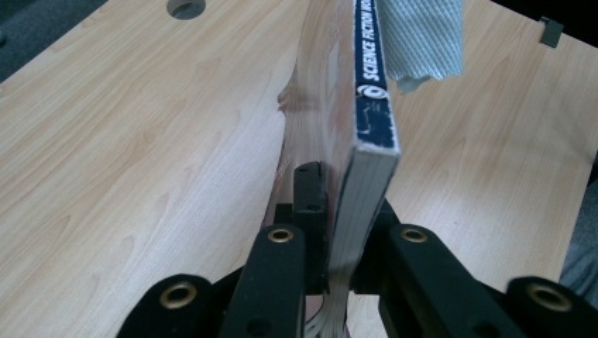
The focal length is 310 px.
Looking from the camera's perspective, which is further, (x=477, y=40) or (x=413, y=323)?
(x=477, y=40)

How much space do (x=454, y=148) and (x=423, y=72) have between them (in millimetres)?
159

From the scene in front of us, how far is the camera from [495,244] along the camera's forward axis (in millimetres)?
297

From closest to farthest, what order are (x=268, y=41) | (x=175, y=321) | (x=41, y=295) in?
(x=175, y=321), (x=41, y=295), (x=268, y=41)

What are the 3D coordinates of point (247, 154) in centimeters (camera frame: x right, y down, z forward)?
(-5.3, -1.5, 32.1)

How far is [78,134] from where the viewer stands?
12.63 inches

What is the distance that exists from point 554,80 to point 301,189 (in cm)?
44.2

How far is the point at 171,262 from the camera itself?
279 millimetres

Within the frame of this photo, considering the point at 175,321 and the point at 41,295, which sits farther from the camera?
the point at 41,295

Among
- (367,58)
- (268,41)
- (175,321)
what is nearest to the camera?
(175,321)

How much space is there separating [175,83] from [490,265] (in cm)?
38.1

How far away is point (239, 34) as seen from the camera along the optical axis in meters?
0.380

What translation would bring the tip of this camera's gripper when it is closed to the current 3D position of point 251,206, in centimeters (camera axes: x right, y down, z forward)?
(-5.6, 3.0, 18.9)

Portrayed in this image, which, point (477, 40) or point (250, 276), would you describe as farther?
point (477, 40)

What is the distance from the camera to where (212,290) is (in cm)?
6.2

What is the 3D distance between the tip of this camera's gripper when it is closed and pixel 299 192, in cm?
2.4

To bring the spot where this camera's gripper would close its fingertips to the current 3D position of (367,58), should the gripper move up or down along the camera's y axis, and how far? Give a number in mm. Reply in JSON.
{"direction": "up", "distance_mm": 33}

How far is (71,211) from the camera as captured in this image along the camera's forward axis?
0.291 m

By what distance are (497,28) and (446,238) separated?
303 millimetres

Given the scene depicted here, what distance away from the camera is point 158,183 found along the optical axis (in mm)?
305

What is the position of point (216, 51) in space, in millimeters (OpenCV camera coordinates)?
(-99, -143, 369)

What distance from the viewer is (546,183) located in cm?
32.3

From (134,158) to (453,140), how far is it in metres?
0.343

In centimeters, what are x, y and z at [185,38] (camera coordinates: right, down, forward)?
(-13.8, -16.0, 37.4)

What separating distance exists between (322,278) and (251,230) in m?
0.219

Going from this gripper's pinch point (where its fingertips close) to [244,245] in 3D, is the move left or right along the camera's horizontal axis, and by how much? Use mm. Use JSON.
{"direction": "left", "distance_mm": 61}

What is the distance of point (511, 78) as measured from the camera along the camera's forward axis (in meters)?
0.375
